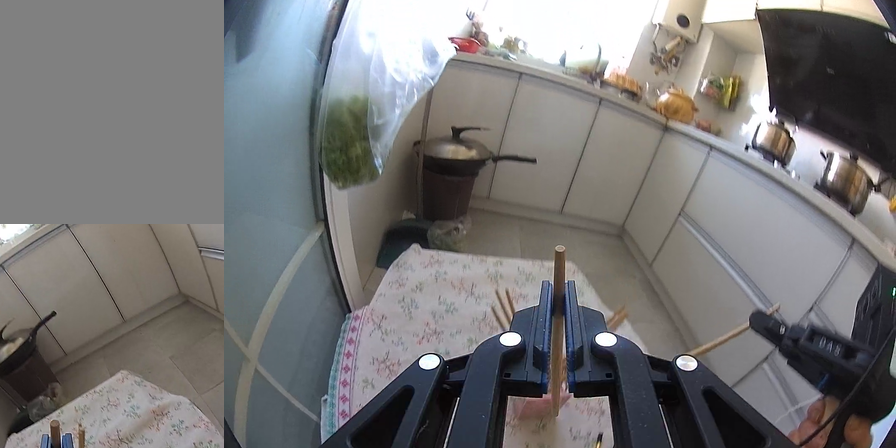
Input: Next: the point at (192, 310) or the point at (207, 415), which is closer to the camera?
Output: The point at (207, 415)
Input: In terms of distance from the camera, does the point at (205, 237) exceed the point at (114, 340)? True or false?
Output: False
Input: how far the point at (207, 415) from the point at (27, 366)
[m]
Output: 0.83 m
Input: Given the point at (85, 380) and the point at (27, 366), return the one farther from the camera.
Output: The point at (85, 380)
Input: Between the point at (192, 310) and the point at (5, 247), what's the distance? [m]
Output: 1.37 m
Input: Report the point-to-point distance between the point at (85, 380) and the point at (205, 237). [m]
Output: 0.94 m
Input: Range to the point at (5, 247)? [m]
Output: 1.53 m
